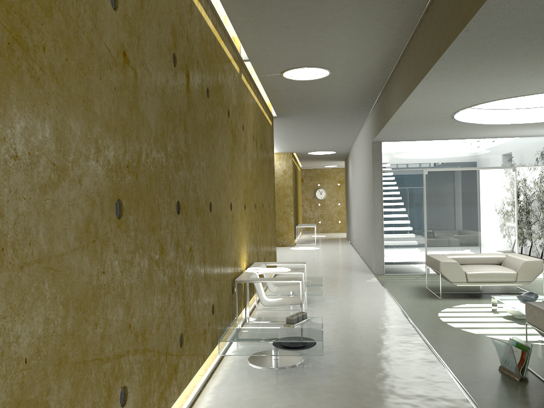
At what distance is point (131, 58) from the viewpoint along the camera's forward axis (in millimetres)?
2613

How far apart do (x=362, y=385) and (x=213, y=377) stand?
1249 mm

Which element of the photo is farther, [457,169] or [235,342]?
[457,169]

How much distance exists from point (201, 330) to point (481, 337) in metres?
3.11

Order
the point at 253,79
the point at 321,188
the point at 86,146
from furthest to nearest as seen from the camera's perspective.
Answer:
the point at 321,188 > the point at 253,79 > the point at 86,146

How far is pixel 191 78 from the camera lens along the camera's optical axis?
3.85 m

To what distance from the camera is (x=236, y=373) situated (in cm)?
434

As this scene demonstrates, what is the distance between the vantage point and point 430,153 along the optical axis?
33.1 feet

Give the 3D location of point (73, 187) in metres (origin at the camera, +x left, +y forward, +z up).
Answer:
(0.78, 1.96, 0.06)

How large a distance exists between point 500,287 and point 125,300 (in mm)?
7465

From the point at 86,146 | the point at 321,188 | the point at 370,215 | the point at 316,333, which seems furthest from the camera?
the point at 321,188

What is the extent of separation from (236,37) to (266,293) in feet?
11.6

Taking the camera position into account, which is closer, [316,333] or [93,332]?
[93,332]

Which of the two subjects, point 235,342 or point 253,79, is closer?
point 235,342

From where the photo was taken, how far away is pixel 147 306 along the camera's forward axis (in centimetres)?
276

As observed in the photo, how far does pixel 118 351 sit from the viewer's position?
2.36 meters

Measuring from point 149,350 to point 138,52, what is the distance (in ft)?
5.36

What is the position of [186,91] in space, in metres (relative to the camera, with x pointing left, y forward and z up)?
(0.63, 3.68, 0.82)

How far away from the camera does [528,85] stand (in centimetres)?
549

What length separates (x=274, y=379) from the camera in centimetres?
417

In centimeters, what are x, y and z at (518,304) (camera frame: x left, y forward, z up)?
(-294, 594, -120)

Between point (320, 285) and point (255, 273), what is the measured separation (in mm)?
1601

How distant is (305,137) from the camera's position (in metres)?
13.8
